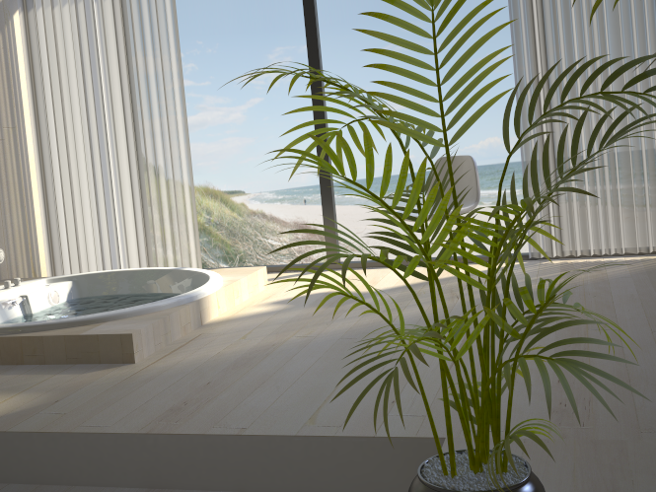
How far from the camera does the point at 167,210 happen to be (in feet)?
19.0

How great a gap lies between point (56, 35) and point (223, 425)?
394 cm

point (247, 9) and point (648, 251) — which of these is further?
point (247, 9)

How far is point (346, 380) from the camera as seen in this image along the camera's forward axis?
3105 mm

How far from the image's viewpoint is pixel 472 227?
56.5 inches

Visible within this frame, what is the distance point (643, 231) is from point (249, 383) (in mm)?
2796

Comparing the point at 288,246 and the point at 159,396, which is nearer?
the point at 288,246

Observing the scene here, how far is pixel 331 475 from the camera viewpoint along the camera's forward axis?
2.56m

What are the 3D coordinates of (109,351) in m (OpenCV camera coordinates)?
(-0.90, 0.44, 3.64)

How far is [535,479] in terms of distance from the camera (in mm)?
1660

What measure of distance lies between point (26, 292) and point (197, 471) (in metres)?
2.71

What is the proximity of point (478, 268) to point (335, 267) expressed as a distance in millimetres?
940

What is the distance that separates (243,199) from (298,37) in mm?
3055

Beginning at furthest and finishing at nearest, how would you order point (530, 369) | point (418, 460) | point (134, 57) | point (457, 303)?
point (134, 57) > point (457, 303) > point (530, 369) > point (418, 460)

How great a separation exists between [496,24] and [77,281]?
11.4 meters

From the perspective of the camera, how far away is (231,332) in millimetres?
4034

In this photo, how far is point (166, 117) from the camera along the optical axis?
569 cm

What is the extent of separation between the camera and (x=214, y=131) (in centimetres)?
1525

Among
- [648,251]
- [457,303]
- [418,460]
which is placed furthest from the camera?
[648,251]

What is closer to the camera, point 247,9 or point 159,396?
point 159,396

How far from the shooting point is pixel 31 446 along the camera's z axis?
283 cm

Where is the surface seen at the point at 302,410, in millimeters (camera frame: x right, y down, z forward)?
(-82, 518, 2806)

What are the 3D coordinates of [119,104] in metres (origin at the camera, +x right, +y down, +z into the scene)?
(-1.40, -0.95, 5.77)
